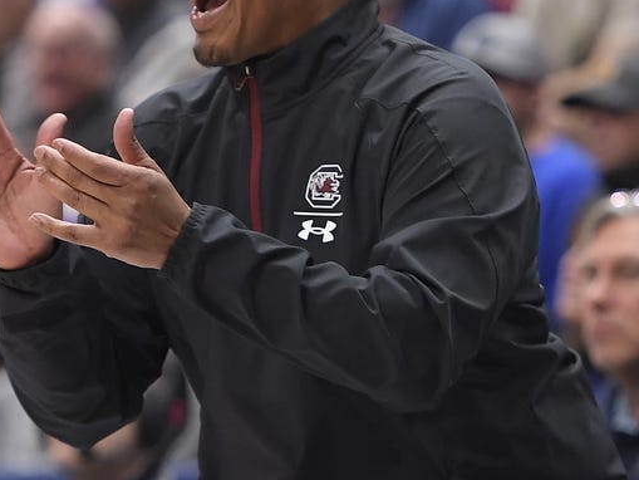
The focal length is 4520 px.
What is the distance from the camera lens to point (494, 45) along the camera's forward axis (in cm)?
1568

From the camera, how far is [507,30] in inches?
623

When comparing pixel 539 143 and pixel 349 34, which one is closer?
pixel 349 34

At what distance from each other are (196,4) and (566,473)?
862mm

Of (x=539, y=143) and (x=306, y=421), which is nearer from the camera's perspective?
(x=306, y=421)

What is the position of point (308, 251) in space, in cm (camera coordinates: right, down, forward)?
(-1, 2, 595)

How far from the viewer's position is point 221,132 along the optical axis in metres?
6.53

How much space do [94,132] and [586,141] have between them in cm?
200

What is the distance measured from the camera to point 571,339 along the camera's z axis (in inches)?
487

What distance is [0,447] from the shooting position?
1523 centimetres

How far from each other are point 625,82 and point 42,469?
2.47 meters

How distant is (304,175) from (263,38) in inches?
9.2

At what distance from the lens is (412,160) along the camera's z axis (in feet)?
19.8

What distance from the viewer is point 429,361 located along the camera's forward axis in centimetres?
567

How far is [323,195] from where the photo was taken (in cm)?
619

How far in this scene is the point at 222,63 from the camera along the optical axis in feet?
21.0

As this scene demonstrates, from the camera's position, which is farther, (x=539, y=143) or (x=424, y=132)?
(x=539, y=143)

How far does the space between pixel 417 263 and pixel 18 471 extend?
829 cm

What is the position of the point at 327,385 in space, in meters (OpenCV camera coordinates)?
(0.01, 0.20, 6.19)

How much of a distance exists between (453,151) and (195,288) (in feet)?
1.48

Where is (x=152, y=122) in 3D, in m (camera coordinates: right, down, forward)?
(-0.25, -0.18, 6.75)
